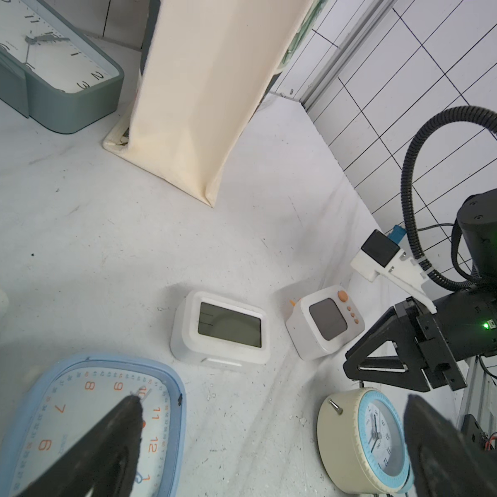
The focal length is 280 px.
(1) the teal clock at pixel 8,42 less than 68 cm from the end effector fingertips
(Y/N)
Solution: Y
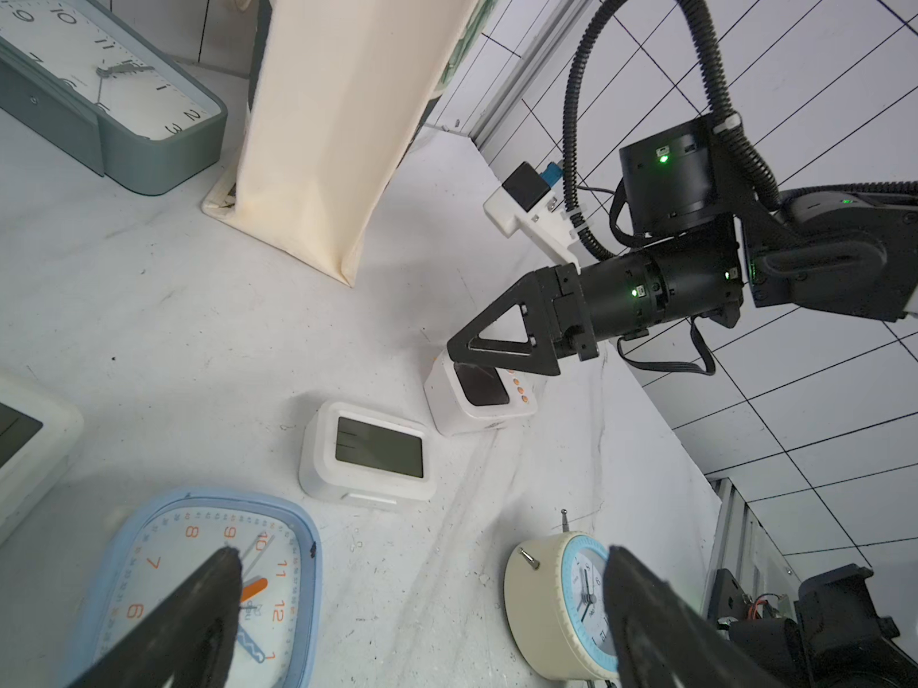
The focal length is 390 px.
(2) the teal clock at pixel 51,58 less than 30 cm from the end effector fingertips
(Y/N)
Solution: N
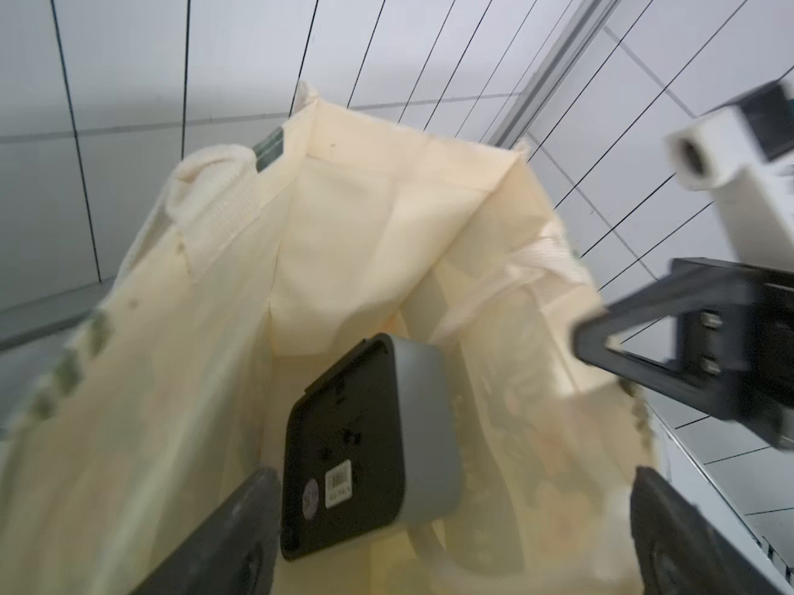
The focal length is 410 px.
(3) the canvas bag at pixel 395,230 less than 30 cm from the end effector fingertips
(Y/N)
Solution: Y
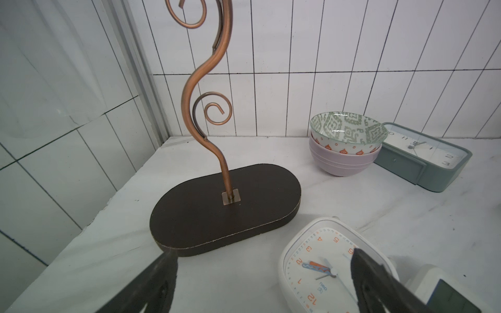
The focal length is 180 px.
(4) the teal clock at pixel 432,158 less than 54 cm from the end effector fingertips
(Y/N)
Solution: Y
